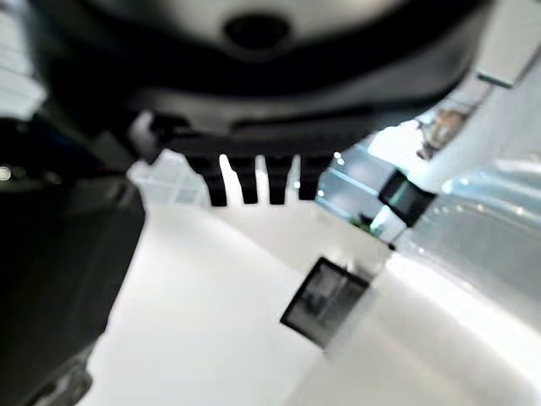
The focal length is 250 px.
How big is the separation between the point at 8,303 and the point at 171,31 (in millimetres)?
60

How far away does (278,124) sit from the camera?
2.41 inches

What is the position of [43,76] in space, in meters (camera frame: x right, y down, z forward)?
(-0.043, -0.026, 0.049)

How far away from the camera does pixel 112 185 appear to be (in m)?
0.06

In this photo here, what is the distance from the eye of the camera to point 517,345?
0.20 m

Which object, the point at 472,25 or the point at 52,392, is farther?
the point at 52,392

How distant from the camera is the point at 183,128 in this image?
6.6cm

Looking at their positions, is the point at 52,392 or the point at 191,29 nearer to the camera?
the point at 191,29

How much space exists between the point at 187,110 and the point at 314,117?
0.03 m

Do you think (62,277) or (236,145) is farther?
(236,145)

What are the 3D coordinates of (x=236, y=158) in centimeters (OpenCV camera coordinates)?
(-1.3, -2.1, 10.2)

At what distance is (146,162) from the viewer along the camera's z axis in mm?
72

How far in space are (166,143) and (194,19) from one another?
0.115 ft

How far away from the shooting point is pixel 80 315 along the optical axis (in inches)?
2.32

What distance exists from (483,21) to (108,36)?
6.3 cm

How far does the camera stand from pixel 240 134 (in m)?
0.06

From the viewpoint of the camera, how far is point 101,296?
0.204 feet

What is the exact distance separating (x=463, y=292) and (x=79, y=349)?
1.244ft

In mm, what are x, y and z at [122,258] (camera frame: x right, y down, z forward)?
(-37, 12, 64)

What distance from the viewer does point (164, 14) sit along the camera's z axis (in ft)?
0.14
